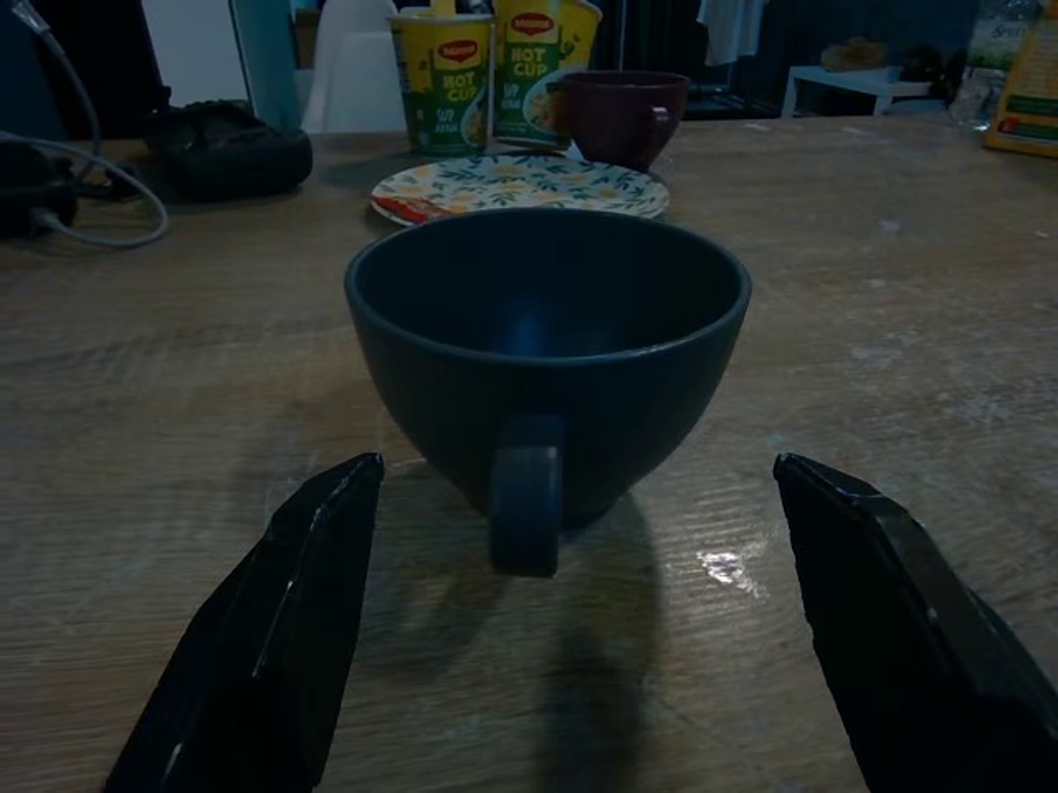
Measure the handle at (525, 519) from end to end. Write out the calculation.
True size: about 2.9 cm
Edges: (524, 575), (527, 416)
Size in pixels = sqrt((527 - 524)^2 + (575 - 416)^2) = 159 px
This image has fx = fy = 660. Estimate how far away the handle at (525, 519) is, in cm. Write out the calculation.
Depth = focal length * true size / size in pixels = 660 * 2.9 / 159 = 12.0 cm
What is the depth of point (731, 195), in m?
0.463
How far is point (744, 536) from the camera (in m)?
0.183
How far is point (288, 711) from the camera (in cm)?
6.7
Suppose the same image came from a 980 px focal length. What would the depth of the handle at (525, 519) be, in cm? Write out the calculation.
Depth = focal length * true size / size in pixels = 980 * 2.9 / 159 = 17.9 cm
